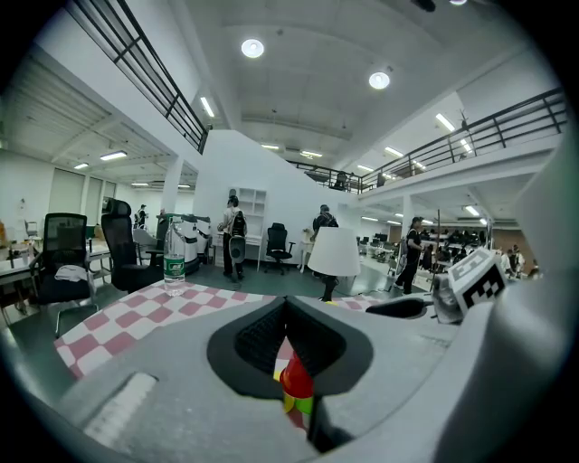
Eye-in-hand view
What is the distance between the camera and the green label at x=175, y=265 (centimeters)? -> 44 cm
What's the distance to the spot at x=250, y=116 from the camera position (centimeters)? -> 531 cm
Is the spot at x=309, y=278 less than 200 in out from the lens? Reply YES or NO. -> YES
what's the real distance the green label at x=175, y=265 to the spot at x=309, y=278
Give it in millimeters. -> 2936 mm
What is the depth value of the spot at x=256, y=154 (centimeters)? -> 336 cm
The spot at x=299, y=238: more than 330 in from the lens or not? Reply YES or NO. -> NO
